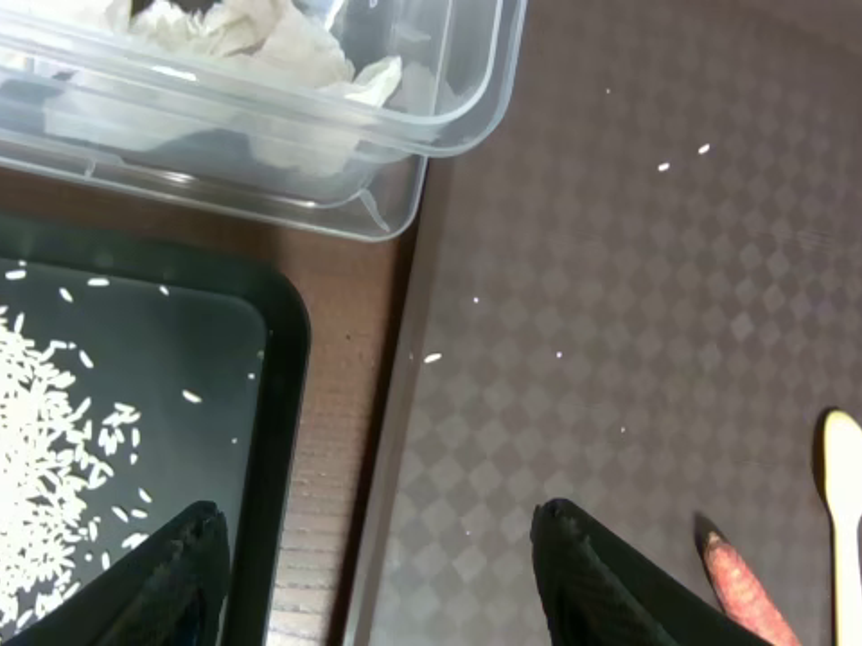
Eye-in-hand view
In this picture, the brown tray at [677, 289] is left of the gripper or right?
right

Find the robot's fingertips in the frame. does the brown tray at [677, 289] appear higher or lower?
higher

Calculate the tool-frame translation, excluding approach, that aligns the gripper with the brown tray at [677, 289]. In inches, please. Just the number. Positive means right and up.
(5.6, -1.3)

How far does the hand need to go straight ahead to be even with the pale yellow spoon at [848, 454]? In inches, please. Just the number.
6.4

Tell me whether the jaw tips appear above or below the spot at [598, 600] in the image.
above

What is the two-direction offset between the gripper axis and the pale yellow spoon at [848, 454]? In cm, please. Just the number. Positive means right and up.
(23.9, -11.6)

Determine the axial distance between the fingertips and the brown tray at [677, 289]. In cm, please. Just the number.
18.3

